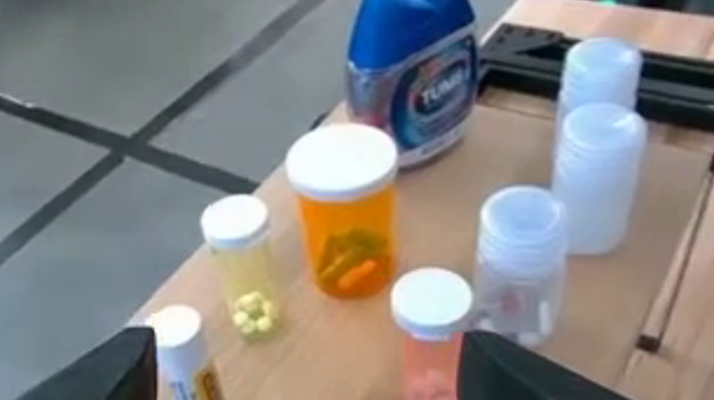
3D distance between the point at (26, 183) and the point at (52, 391) - 219 cm.
the point at (26, 183) z-depth - 207 cm.
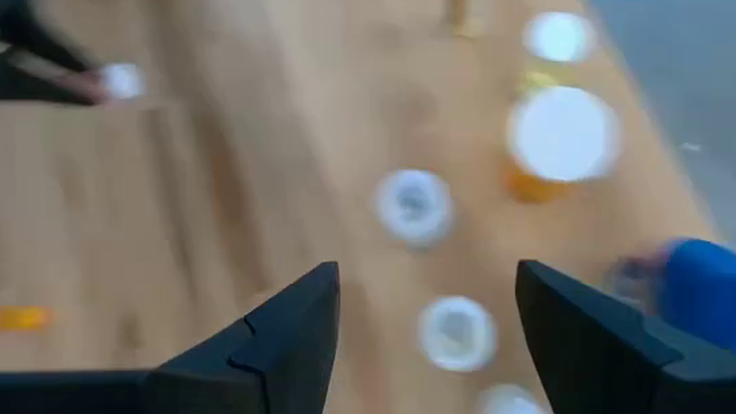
3D distance between the point at (564, 156) and the point at (155, 196) - 41 cm.
the point at (465, 268) z-depth - 25 cm.
